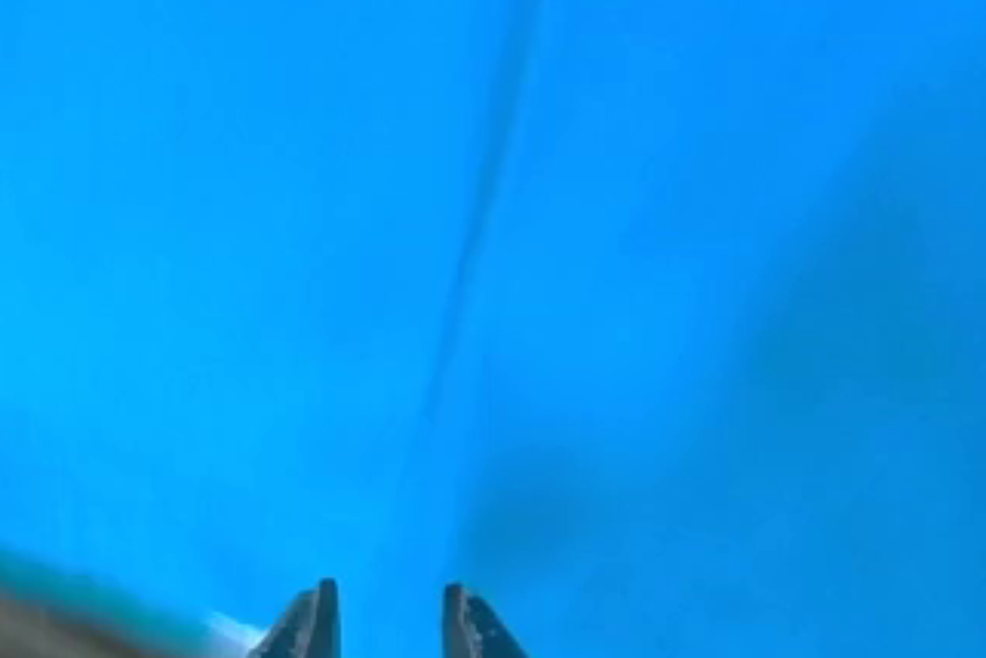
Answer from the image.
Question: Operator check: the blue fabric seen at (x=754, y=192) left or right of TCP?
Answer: right

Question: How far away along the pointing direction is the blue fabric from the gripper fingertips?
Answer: 0.051 meters

